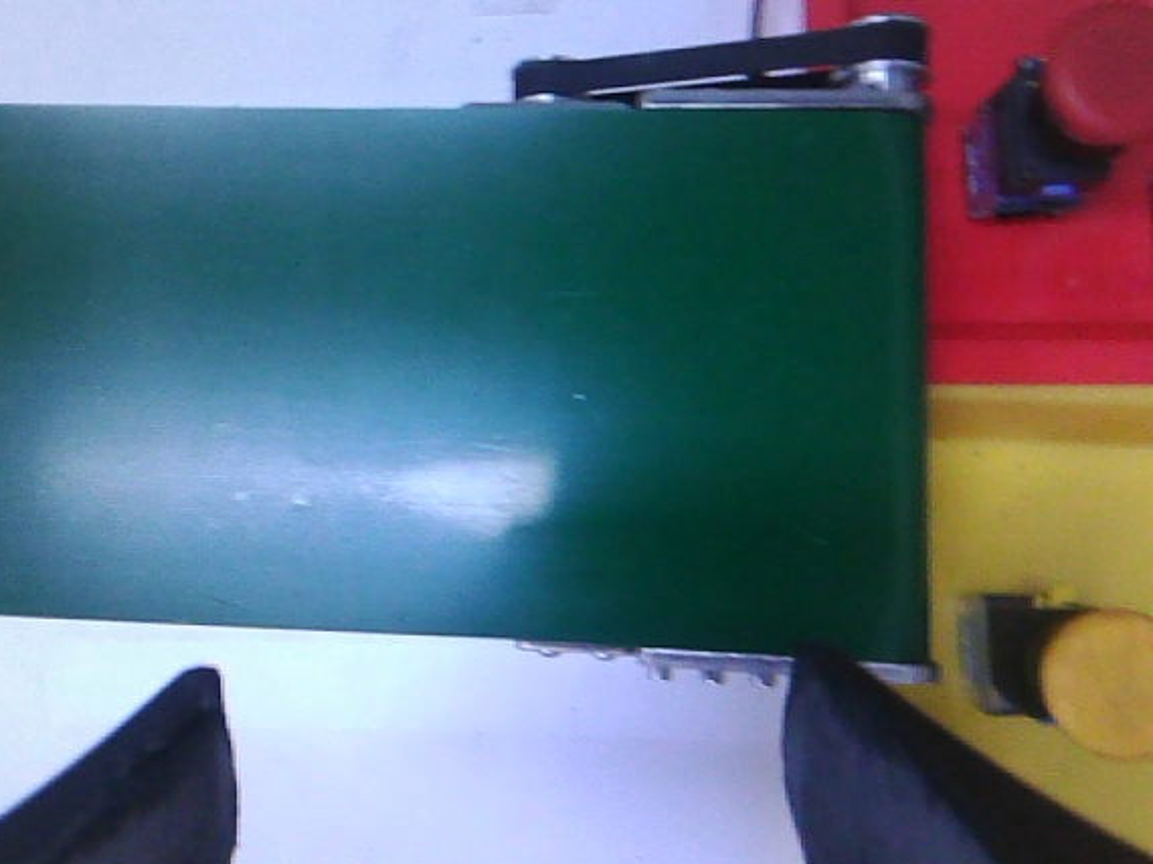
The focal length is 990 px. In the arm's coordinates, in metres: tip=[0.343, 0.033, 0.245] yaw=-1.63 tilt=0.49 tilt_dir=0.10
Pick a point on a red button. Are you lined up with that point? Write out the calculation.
Red button: at (1101, 51)
Where the gripper would land: (571, 650)
Error right in the picture: about 0.144 m
Error up in the picture: about 0.154 m
Picture right, in the arm's axes = (cos(yaw), sin(yaw)) = (cos(-1.63), sin(-1.63)) = (-0.059, -0.998)
Picture up, in the arm's axes = (-sin(yaw), cos(yaw)) = (0.998, -0.059)
Move = error right * picture right + error up * picture up = 0.144 * (-0.059, -0.998) + 0.154 * (0.998, -0.059) = (0.145, -0.153) m
Target = tip + move = (0.343, 0.033) + (0.145, -0.153) = (0.488, -0.120) m
Distance to move = sqrt(0.145^2 + (-0.153)^2) = 0.211 m
Lined up (within 0.02 m)? 0.211 >= 0.02, so no
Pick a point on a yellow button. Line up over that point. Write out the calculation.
Yellow button: at (1097, 666)
Where the gripper would land: (571, 650)
Error right in the picture: about 0.133 m
Error up in the picture: about -0.006 m
Picture right, in the arm's axes = (cos(yaw), sin(yaw)) = (cos(-1.63), sin(-1.63)) = (-0.059, -0.998)
Picture up, in the arm's axes = (-sin(yaw), cos(yaw)) = (0.998, -0.059)
Move = error right * picture right + error up * picture up = 0.133 * (-0.059, -0.998) + (-0.006) * (0.998, -0.059) = (-0.014, -0.132) m
Target = tip + move = (0.343, 0.033) + (-0.014, -0.132) = (0.329, -0.099) m
Distance to move = sqrt((-0.014)^2 + (-0.132)^2) = 0.133 m
Lined up before moving (within 0.02 m)? 0.133 >= 0.02, so no
